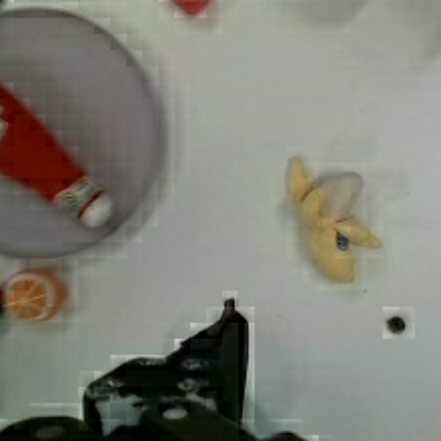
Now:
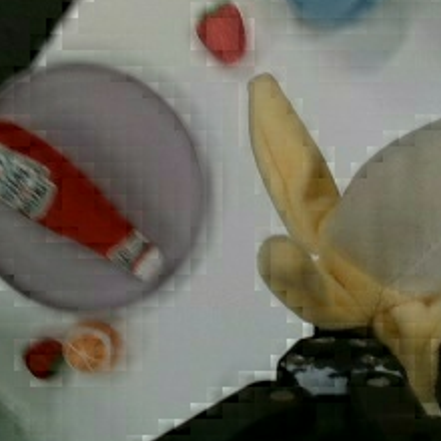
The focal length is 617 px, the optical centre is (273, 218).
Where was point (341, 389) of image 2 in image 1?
on the gripper
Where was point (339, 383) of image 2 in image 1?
on the gripper
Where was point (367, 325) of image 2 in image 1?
moved
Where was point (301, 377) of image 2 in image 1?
on the gripper
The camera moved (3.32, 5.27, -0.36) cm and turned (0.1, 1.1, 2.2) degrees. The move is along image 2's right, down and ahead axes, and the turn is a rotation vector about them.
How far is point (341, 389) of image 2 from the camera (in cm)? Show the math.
Match in image 1: it moves with the camera, so can't triangulate
Depth by eye ~ 11.1 cm
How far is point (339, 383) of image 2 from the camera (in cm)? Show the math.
Match in image 1: it moves with the camera, so can't triangulate
Depth by eye ~ 11.2 cm
